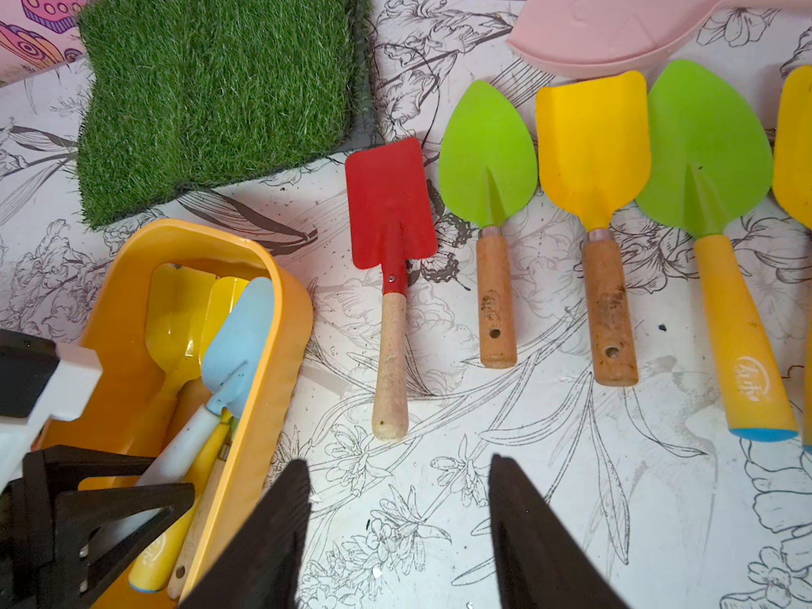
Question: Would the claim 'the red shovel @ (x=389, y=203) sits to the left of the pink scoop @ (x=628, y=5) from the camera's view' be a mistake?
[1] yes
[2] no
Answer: 2

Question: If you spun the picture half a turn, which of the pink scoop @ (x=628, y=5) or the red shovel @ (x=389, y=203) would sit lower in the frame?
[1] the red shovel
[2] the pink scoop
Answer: 2

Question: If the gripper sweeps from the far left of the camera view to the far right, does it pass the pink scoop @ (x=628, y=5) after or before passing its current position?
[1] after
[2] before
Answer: 1

